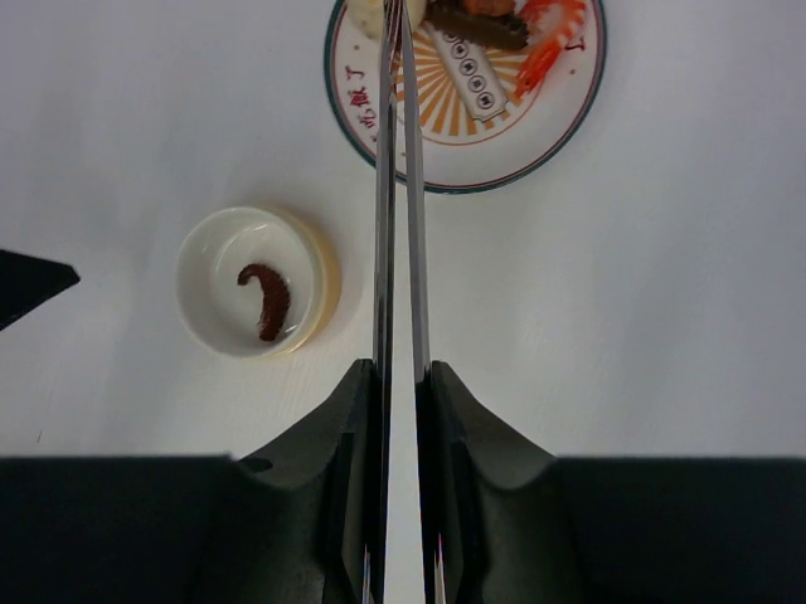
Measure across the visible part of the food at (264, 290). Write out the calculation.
Physical size: about 5.6 cm
Endpoints: (254, 263), (280, 329)
Size in the image = sqrt((280 - 254)^2 + (329 - 263)^2) = 71 px
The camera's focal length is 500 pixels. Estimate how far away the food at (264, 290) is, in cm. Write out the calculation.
Distance from the camera = focal length * physical size / size in the image = 500 * 5.6 / 71 = 39.4 cm
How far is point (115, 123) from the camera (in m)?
0.414
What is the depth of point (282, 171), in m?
0.393
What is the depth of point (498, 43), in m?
0.345
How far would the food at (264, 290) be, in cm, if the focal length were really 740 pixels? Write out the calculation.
Distance from the camera = focal length * physical size / size in the image = 740 * 5.6 / 71 = 58.4 cm
